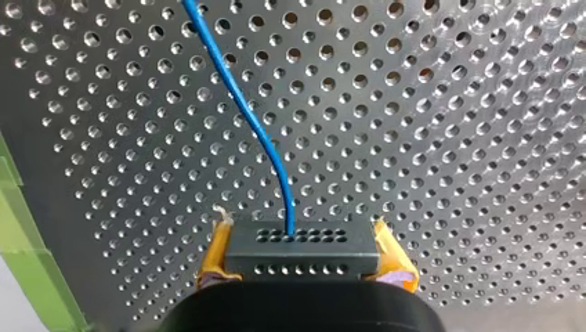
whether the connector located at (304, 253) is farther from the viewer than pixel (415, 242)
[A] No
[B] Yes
A

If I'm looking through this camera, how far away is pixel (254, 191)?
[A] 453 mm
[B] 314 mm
B

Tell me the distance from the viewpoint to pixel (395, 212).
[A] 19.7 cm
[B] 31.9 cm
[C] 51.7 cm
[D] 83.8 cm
B

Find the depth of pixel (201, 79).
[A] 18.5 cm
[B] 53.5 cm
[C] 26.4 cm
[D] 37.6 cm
C

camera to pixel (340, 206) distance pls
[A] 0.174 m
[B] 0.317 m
B

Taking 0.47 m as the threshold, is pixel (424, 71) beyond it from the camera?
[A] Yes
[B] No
B

